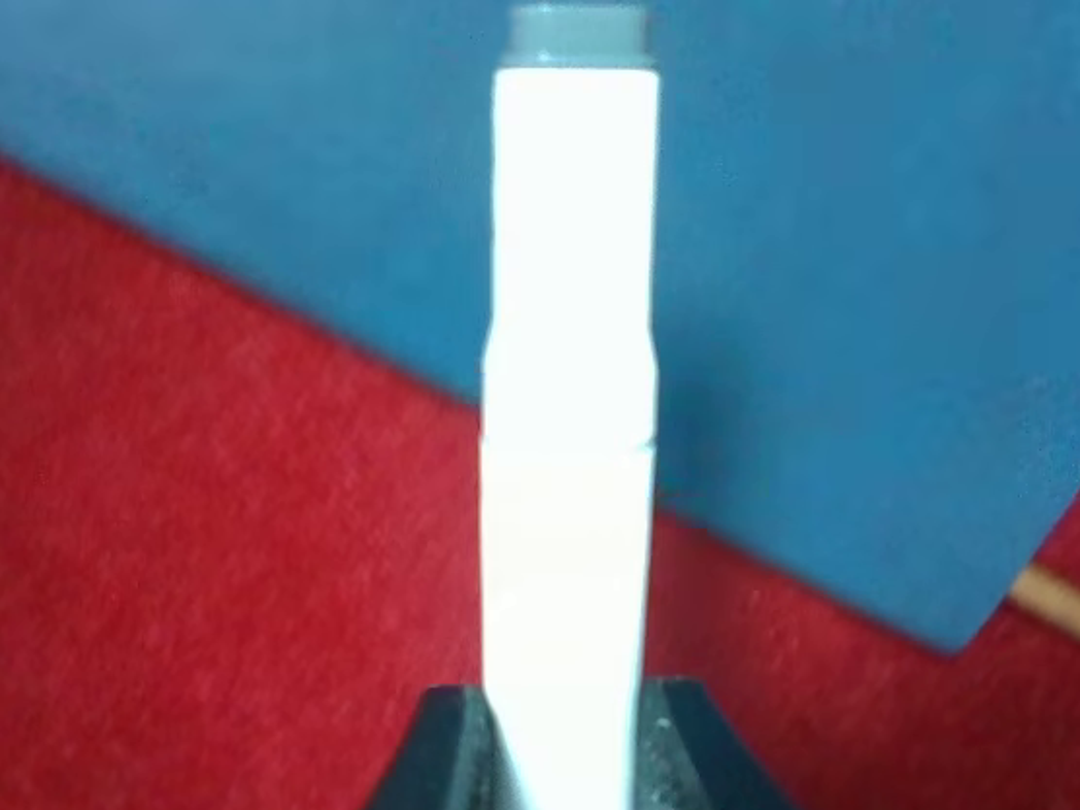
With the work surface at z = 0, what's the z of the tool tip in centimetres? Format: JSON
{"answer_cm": 10.3}
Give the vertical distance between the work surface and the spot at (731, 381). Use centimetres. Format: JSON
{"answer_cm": 1.7}
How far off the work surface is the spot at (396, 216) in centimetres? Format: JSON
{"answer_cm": 1.7}
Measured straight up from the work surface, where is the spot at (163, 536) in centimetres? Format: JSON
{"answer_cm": 0.0}
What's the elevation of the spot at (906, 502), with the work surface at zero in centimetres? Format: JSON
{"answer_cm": 1.6}
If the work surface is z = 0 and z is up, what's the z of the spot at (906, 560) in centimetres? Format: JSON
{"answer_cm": 1.6}
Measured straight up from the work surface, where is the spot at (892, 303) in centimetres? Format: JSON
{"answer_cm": 1.7}
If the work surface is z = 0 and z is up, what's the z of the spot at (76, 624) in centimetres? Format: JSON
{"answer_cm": 0.0}
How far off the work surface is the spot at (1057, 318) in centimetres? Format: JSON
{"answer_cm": 1.8}
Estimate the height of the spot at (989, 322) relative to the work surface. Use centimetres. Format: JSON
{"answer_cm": 1.8}
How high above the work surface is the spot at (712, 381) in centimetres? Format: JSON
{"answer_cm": 1.7}
